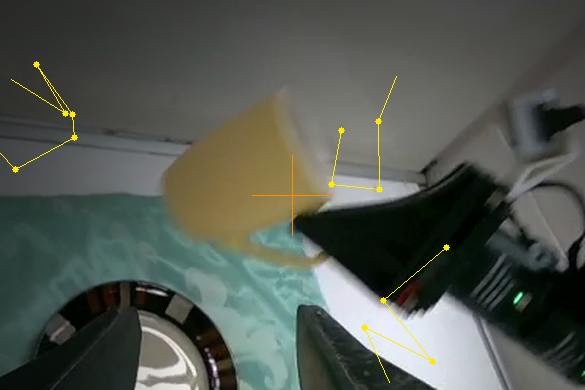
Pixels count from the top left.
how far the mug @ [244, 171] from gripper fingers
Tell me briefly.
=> 23.1 centimeters, roughly.
